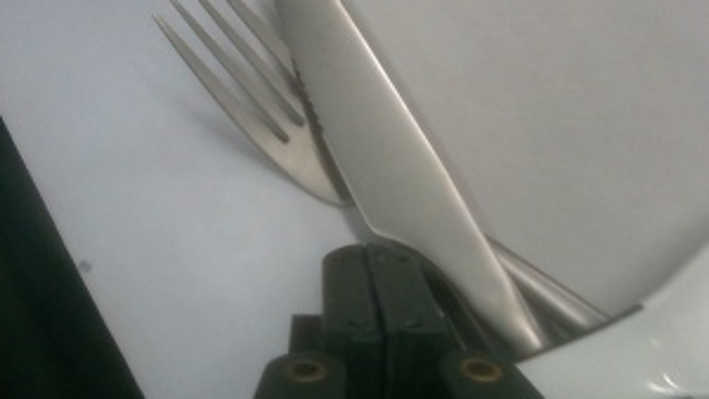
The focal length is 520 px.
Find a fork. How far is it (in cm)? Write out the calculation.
Pixel: (275, 123)
Opposite edges: (235, 120), (293, 72)
Size in the image = √((293 - 235)² + (120 - 72)²) = 75 px
Physical size ≈ 2.0 cm
Distance from the camera = focal length × physical size / size in the image = 520 × 2.0 / 75 = 13.9 cm
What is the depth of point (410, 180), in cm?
11.9
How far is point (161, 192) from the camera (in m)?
0.130
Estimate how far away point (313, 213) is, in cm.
12.5
